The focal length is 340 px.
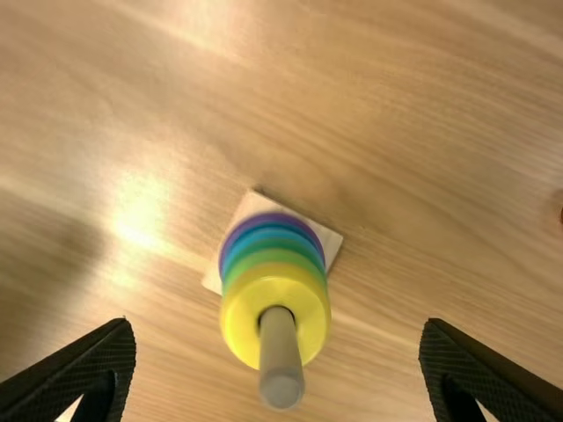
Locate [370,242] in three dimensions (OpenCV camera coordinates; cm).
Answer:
(7.9, 2.5, 28.6)

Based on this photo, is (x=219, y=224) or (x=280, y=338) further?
(x=219, y=224)

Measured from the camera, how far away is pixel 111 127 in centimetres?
27.1

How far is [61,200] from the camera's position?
0.276 m

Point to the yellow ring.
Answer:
[312, 317]

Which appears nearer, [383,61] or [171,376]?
[383,61]

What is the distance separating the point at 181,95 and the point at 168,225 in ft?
0.345

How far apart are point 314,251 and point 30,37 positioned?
274 mm

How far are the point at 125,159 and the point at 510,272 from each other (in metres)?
0.338

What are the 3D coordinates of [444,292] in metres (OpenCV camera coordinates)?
(0.145, 0.069, 0.292)

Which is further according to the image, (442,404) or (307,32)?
(307,32)

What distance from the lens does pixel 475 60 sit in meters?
0.273

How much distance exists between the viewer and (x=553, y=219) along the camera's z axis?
0.945 ft

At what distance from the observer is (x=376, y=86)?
27.3cm

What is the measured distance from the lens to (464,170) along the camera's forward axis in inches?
11.10

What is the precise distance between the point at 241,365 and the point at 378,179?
0.196 meters

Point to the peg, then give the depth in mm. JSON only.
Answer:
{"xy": [280, 352], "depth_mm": 115}

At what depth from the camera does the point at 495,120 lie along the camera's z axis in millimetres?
278

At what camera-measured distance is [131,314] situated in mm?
286
